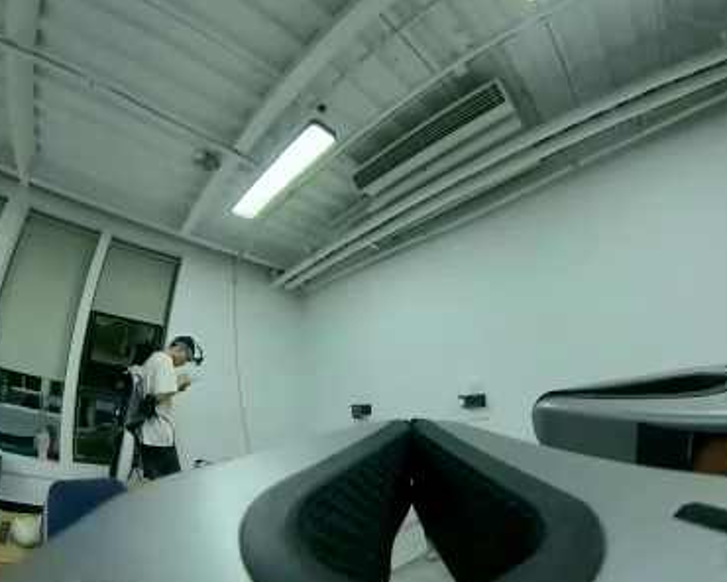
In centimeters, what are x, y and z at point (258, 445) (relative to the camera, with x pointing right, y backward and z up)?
(-118.2, -308.1, -169.1)

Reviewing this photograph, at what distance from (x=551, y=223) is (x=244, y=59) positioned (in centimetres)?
237.4

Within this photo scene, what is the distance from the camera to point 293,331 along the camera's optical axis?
3.824 meters

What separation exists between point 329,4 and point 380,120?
30.80 inches

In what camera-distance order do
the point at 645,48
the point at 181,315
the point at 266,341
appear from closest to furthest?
the point at 645,48
the point at 181,315
the point at 266,341

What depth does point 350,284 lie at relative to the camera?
3405 mm

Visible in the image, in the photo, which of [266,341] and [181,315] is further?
[266,341]

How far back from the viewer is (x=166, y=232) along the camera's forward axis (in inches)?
119.75

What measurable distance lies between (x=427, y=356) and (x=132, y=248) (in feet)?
10.550

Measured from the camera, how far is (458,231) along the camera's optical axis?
8.230 ft

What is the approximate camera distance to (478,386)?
207.9 cm

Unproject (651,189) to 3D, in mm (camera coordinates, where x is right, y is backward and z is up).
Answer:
(1932, -1404, 682)

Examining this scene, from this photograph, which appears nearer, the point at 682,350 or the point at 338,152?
the point at 682,350

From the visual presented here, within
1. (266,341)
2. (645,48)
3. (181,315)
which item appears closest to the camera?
(645,48)

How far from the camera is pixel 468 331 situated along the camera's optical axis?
2237mm

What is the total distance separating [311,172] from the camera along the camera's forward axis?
2.247 meters

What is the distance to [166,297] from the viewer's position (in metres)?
3.025

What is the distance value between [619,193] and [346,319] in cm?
280.2

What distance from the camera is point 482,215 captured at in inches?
93.41

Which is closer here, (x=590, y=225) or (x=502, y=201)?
(x=590, y=225)

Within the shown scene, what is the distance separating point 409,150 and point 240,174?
150.4 cm

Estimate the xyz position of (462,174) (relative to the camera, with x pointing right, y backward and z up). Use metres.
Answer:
(0.709, -1.991, 0.856)

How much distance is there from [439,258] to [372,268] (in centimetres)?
84.0
